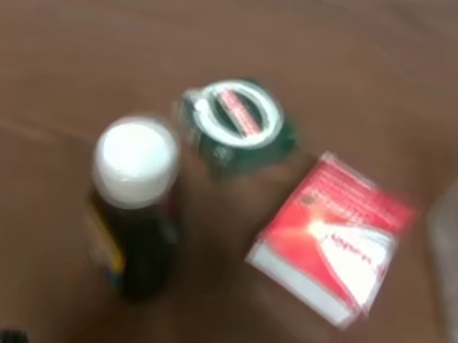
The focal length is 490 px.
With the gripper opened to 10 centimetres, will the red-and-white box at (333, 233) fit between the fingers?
yes
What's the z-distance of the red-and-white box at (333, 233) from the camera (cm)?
~28.1 centimetres
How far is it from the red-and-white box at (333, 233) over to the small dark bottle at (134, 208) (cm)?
~12.9 centimetres
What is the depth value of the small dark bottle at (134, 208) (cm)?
~19.3 centimetres
